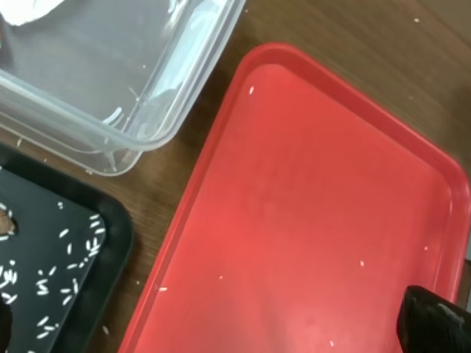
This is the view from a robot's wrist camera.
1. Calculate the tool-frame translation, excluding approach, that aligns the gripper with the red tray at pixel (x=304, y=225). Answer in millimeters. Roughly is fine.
86 millimetres right / 129 millimetres down
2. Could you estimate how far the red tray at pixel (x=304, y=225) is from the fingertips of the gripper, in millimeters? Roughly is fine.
268 millimetres
